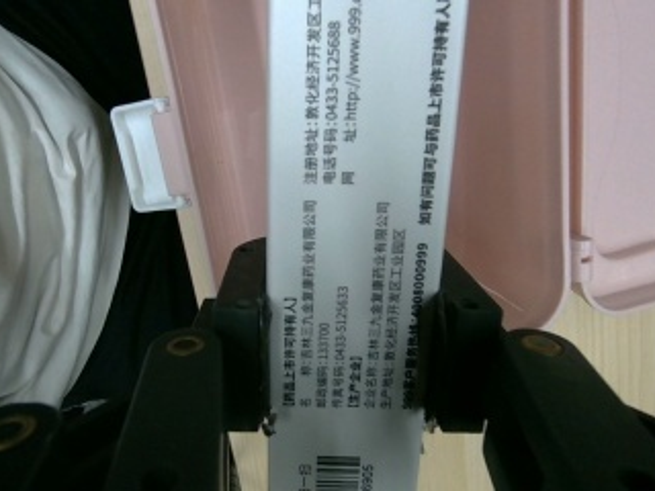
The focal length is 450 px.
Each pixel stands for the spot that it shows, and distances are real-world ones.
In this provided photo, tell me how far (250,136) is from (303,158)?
22.7 centimetres

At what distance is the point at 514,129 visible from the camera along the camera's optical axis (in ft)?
0.717

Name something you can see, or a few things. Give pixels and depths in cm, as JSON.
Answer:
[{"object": "white latch", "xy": [144, 154], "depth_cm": 18.9}]

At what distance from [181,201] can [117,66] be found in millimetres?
242

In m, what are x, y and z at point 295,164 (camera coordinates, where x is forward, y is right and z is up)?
(0.075, -0.005, 0.014)

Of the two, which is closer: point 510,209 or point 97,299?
point 510,209

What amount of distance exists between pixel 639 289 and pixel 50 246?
0.362m

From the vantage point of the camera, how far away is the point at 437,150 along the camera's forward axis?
2.94 inches

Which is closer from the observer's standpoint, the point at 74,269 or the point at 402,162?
the point at 402,162

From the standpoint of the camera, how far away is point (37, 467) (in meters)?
0.048

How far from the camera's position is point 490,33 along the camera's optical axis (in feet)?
0.735

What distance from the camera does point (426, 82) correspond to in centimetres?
7.2

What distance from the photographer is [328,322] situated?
0.081m

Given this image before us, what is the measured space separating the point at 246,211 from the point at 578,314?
27.1 cm

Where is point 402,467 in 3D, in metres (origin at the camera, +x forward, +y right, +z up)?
(0.090, 0.015, -0.044)

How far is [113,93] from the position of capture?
13.81 inches

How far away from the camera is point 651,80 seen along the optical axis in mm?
228

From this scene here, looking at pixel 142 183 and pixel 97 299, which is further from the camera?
pixel 97 299
